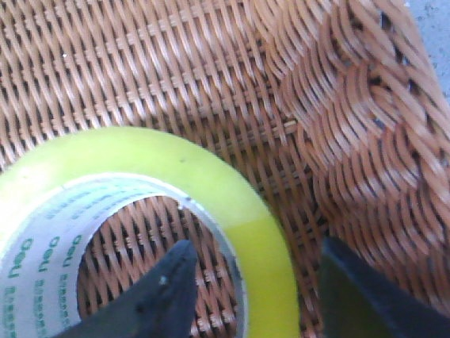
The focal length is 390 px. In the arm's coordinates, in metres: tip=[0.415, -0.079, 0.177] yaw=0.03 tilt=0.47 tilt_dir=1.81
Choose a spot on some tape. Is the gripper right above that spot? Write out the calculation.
Tape: at (60, 190)
Where the gripper would land: (252, 285)
Gap right in the image ≈ -0.059 m
Gap up in the image ≈ 0.027 m
Image right, in the arm's axes = (cos(yaw), sin(yaw)) = (cos(0.03), sin(0.03)) = (1.000, 0.030)
Image up, in the arm's axes = (-sin(yaw), cos(yaw)) = (-0.030, 1.000)
Move = gap right × image right + gap up × image up = -0.059 × (1.000, 0.030) + 0.027 × (-0.030, 1.000) = (-0.060, 0.025) m
Target = tip + move = (0.415, -0.079) + (-0.060, 0.025) = (0.355, -0.054) m
Distance to move = √((-0.060)² + 0.025²) = 0.065 m
Lined up (within 0.02 m)? 0.065 ≥ 0.02, so no
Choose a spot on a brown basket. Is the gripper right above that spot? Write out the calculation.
Brown basket: at (315, 95)
Where the gripper would land: (252, 285)
Gap right in the image ≈ 0.020 m
Gap up in the image ≈ 0.066 m
Image right, in the arm's axes = (cos(yaw), sin(yaw)) = (cos(0.03), sin(0.03)) = (1.000, 0.030)
Image up, in the arm's axes = (-sin(yaw), cos(yaw)) = (-0.030, 1.000)
Move = gap right × image right + gap up × image up = 0.020 × (1.000, 0.030) + 0.066 × (-0.030, 1.000) = (0.018, 0.067) m
Target = tip + move = (0.415, -0.079) + (0.018, 0.067) = (0.433, -0.012) m
Distance to move = √(0.018² + 0.067²) = 0.069 m
Lined up (within 0.02 m)? 0.069 ≥ 0.02, so no
